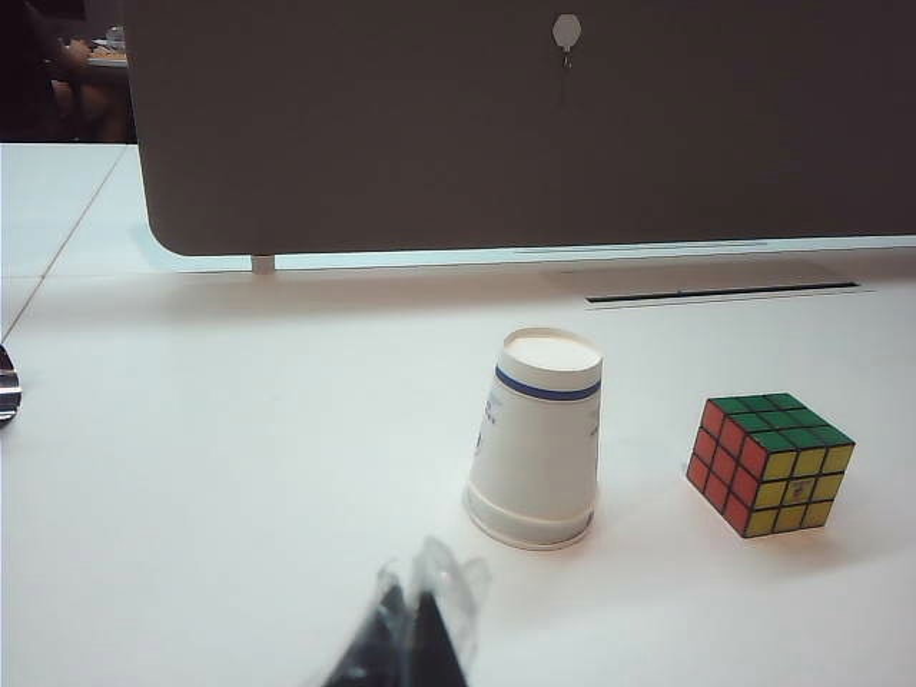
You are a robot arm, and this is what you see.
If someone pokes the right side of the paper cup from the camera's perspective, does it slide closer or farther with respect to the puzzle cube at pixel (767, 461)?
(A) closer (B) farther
B
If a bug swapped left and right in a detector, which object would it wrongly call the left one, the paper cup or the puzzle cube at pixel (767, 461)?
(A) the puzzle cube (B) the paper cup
A
